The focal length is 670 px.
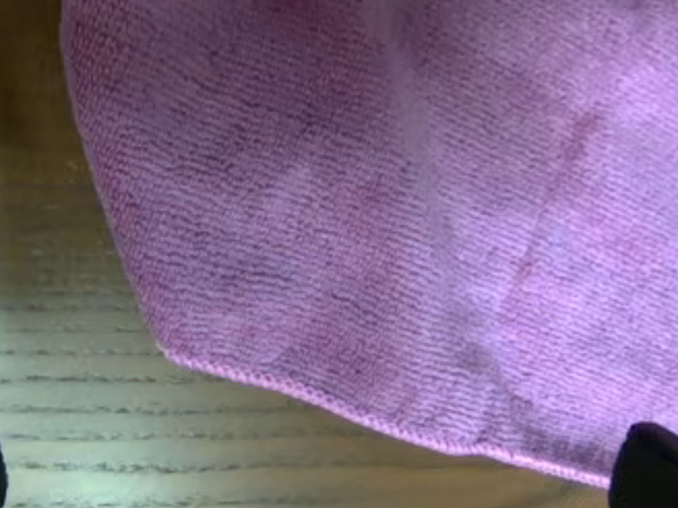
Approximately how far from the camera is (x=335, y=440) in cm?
18.6

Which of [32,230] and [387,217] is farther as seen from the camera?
[387,217]

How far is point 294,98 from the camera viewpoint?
0.156 metres

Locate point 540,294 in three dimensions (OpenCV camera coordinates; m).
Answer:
(0.056, 0.011, 0.194)

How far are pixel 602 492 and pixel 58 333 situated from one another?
176mm

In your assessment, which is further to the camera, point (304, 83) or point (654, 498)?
point (304, 83)

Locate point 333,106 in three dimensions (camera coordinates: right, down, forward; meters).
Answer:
(-0.001, -0.036, 0.160)

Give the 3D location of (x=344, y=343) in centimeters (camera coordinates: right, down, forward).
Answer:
(0.1, 2.3, 17.6)

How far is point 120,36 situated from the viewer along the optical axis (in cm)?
13.9

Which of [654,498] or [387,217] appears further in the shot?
[387,217]

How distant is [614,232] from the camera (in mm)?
197

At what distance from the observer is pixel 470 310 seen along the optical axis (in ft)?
0.613

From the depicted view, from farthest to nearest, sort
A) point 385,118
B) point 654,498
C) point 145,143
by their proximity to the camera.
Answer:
point 385,118 → point 145,143 → point 654,498

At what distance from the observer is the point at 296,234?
0.164 meters

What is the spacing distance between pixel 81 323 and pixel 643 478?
11.9 centimetres

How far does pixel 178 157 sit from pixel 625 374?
0.148 m

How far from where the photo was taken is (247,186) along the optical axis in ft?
0.513

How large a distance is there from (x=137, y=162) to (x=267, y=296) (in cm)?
4.5

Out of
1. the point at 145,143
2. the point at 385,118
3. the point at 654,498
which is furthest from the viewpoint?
the point at 385,118

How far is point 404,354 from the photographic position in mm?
183

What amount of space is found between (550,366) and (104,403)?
0.408 ft

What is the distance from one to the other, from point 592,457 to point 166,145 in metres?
0.157

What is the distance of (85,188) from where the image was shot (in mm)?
148
